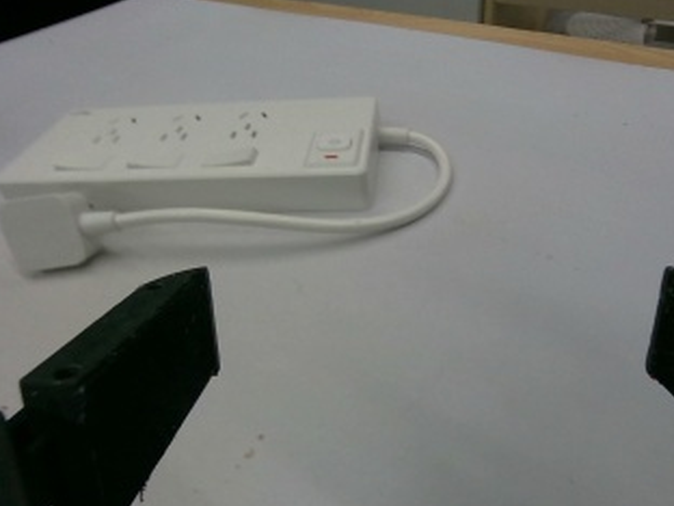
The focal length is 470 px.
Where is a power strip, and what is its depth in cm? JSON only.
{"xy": [273, 156], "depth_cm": 25.5}
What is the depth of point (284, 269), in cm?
22.7
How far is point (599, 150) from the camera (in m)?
0.282
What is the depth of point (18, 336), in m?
0.209
